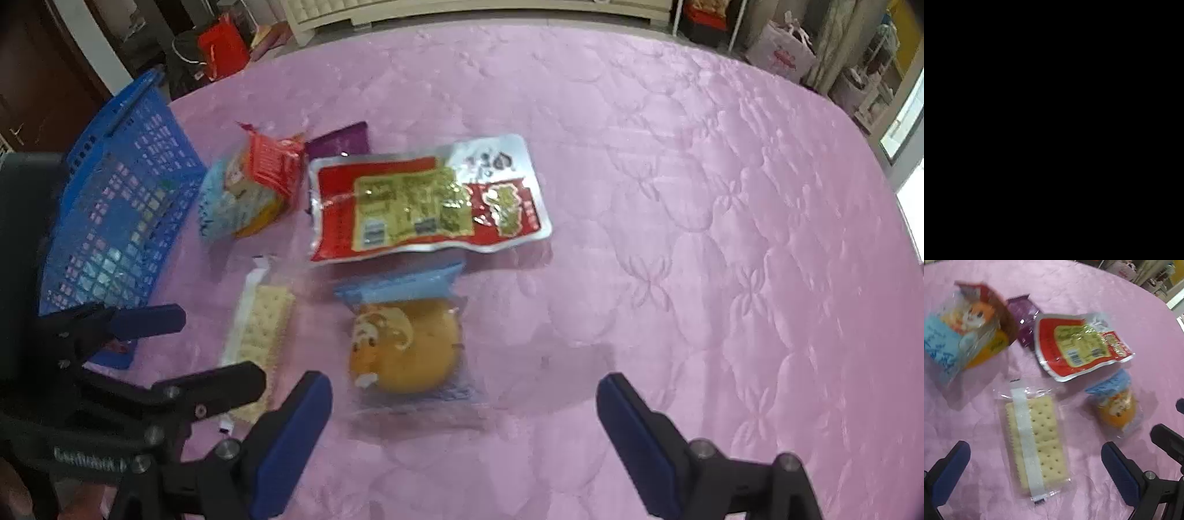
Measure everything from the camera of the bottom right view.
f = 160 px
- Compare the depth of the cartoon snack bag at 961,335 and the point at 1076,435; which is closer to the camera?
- Between the point at 1076,435 and the cartoon snack bag at 961,335, the nearer to the camera turns out to be the cartoon snack bag at 961,335.
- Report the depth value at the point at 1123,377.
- The point at 1123,377 sits 150 millimetres from the camera.
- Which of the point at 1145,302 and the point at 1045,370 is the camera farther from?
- Of the point at 1145,302 and the point at 1045,370, the one sitting further away is the point at 1145,302.
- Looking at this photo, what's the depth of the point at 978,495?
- The camera sees the point at 978,495 at a depth of 97 millimetres.
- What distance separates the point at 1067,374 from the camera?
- The camera sees the point at 1067,374 at a depth of 149 millimetres.
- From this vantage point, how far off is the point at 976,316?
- The point at 976,316 lies at roughly 99 millimetres from the camera.
